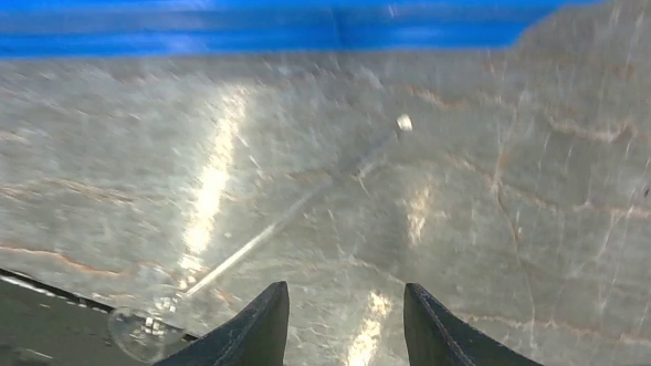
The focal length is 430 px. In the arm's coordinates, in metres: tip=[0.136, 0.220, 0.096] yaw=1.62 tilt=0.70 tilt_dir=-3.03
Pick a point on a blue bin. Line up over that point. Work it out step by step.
Blue bin: pixel (60, 10)
Spot straight below the gripper: (355, 245)
Offset right in the picture ≈ -0.090 m
Offset up in the picture ≈ 0.093 m
Picture right, in the arm's axes = (cos(yaw), sin(yaw)) = (cos(1.62), sin(1.62)) = (-0.049, 0.999)
Picture up, in the arm's axes = (-sin(yaw), cos(yaw)) = (-0.999, -0.049)
Move = offset right × picture right + offset up × picture up = -0.090 × (-0.049, 0.999) + 0.093 × (-0.999, -0.049) = (-0.088, -0.094) m
Target = tip + move = (0.136, 0.220) + (-0.088, -0.094) = (0.048, 0.126) m
Length of the move = √((-0.088)² + (-0.094)²) = 0.129 m
Lined up before moving (within 0.02 m)? 0.129 ≥ 0.02, so no
